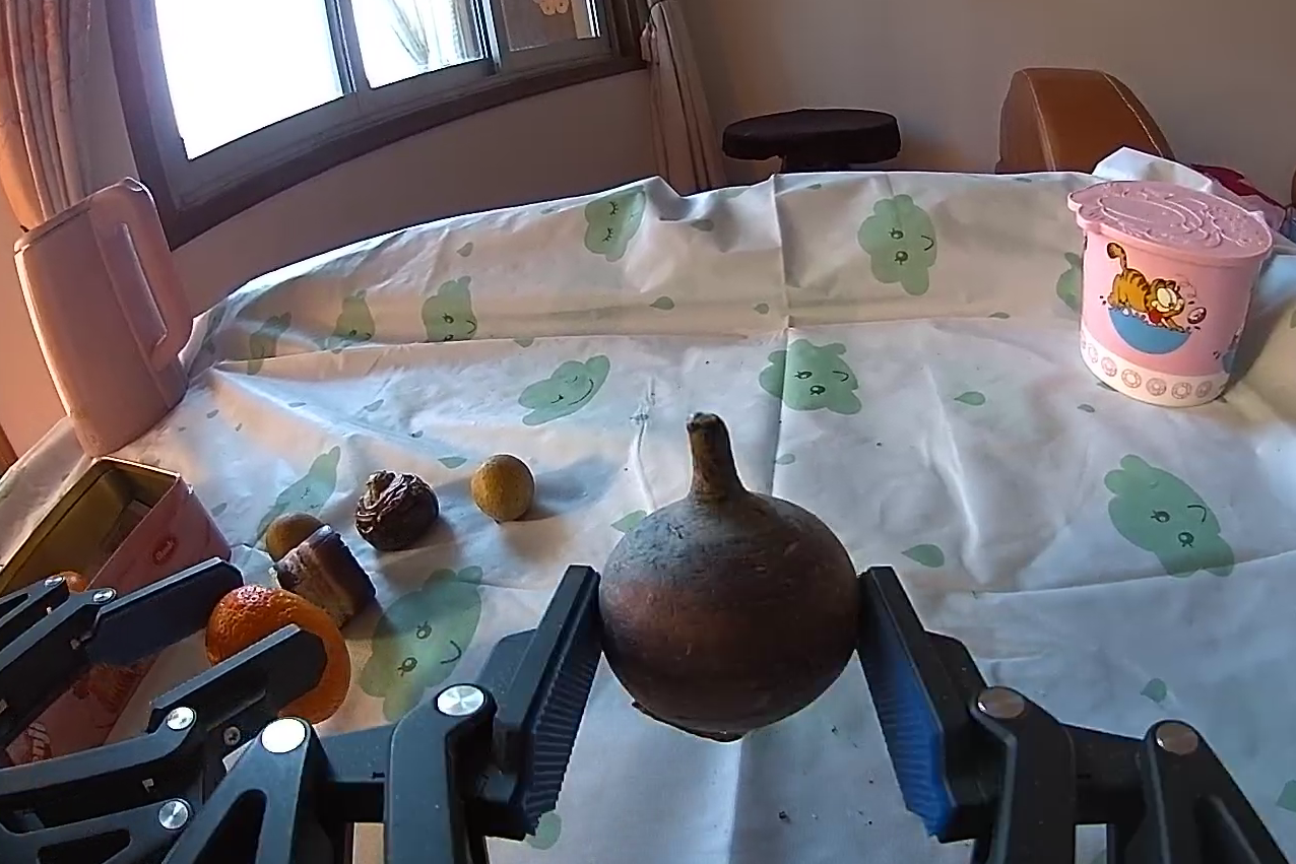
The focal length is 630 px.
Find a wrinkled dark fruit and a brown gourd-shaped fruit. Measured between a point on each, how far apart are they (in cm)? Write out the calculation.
Wrinkled dark fruit: at (399, 509), depth ~ 22.1 cm
Brown gourd-shaped fruit: at (731, 596), depth ~ 9.5 cm
Offset across the image ~ 13.0 cm
Depth offset = 22.1 - 9.5 = 12.6 cm
Total distance = sqrt(offset across the image**2 + depth offset**2) = sqrt(13.0**2 + 12.6**2) = 18.1 cm
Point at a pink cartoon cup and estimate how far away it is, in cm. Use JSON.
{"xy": [1172, 257], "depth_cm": 19.8}
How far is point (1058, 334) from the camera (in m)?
0.30
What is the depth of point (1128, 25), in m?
1.52
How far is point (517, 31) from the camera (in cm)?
165.7
